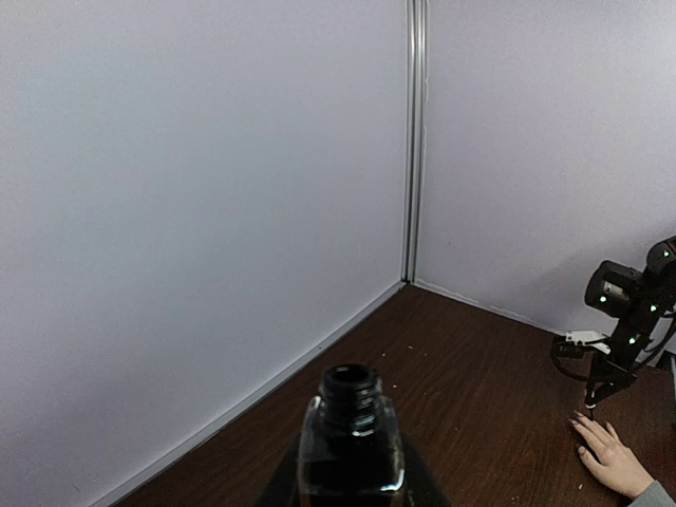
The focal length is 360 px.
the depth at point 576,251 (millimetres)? 670 millimeters.
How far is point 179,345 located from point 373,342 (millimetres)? 389 millimeters.
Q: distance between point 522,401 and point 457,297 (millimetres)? 394 millimeters.
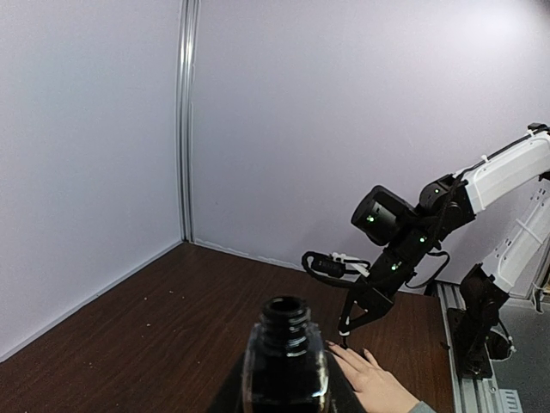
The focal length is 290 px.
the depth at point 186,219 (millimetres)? 844 millimeters.
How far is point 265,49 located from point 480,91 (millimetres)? 516 millimeters.
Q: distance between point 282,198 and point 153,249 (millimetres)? 381 millimeters.
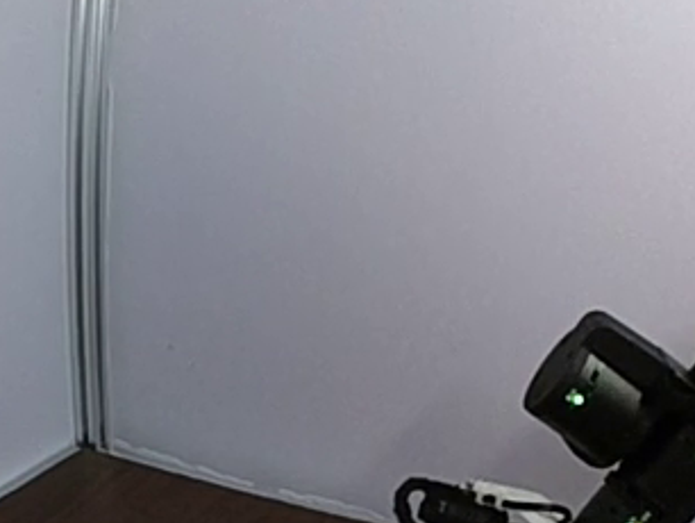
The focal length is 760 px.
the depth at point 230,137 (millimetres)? 744 millimeters.
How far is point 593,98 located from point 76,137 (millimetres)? 517 millimeters.
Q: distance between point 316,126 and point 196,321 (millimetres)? 240 millimeters.
